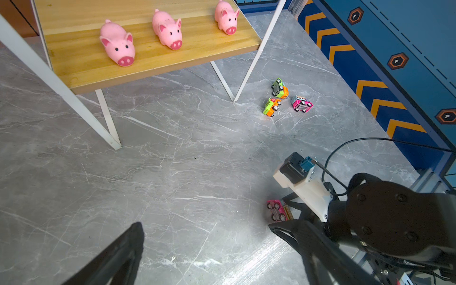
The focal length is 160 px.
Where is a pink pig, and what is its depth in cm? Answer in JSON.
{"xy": [116, 40], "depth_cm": 17.9}
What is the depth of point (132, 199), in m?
0.29
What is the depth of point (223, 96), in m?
0.42
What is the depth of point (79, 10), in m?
0.21
